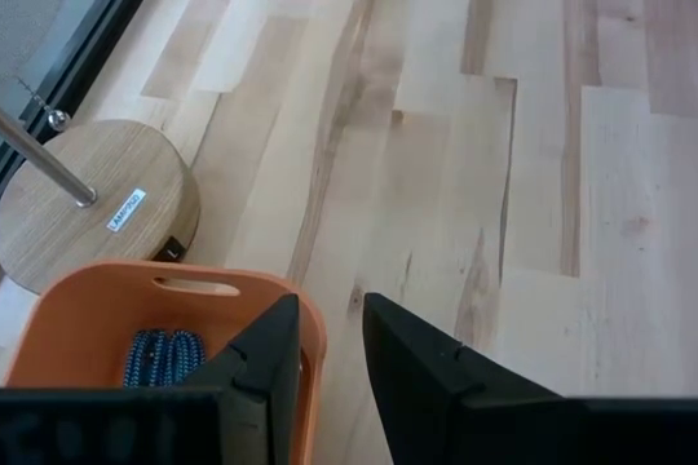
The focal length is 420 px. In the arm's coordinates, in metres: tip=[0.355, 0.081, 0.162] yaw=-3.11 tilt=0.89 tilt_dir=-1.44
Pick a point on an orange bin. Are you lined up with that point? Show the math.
Orange bin: at (120, 297)
Going straight down, the gripper lands at: (346, 404)
Gap right in the picture ≈ -0.121 m
Gap up in the picture ≈ 0.052 m
Picture right, in the arm's axes = (cos(yaw), sin(yaw)) = (cos(-3.11), sin(-3.11)) = (-1.000, -0.032)
Picture up, in the arm's axes = (-sin(yaw), cos(yaw)) = (0.032, -1.000)
Move = gap right × picture right + gap up × picture up = -0.121 × (-1.000, -0.032) + 0.052 × (0.032, -1.000) = (0.123, -0.048) m
Goal = tip + move = (0.355, 0.081) + (0.123, -0.048) = (0.478, 0.033) m
Length of the move = √(0.123² + (-0.048)²) = 0.132 m
Lined up (within 0.02 m)? 0.132 ≥ 0.02, so no
